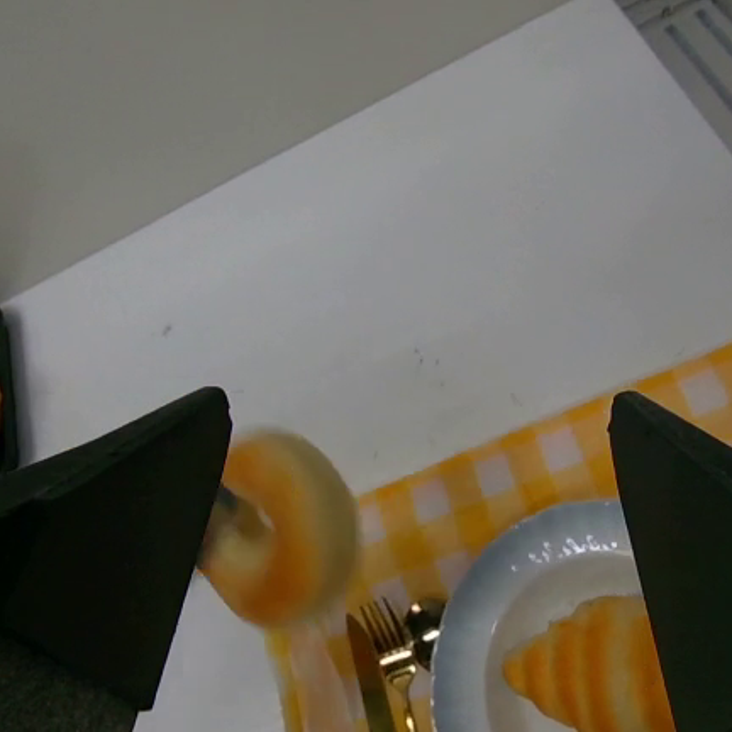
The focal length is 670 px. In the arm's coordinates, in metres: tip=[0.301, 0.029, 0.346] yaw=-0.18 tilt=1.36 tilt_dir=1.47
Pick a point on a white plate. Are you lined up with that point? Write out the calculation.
White plate: at (568, 554)
Where the gripper would land, going straight down: (616, 567)
Gap right in the image: about -0.028 m
Gap up in the image: about 0.007 m
Image right, in the arm's axes = (cos(yaw), sin(yaw)) = (cos(-0.18), sin(-0.18)) = (0.984, -0.179)
Image up, in the arm's axes = (-sin(yaw), cos(yaw)) = (0.179, 0.984)
Move = gap right * image right + gap up * image up = -0.028 * (0.984, -0.179) + 0.007 * (0.179, 0.984) = (-0.026, 0.012) m
Goal = tip + move = (0.301, 0.029) + (-0.026, 0.012) = (0.275, 0.041) m
Distance to move = sqrt((-0.026)^2 + 0.012^2) = 0.029 m
Lined up (within 0.02 m)? 0.029 >= 0.02, so no
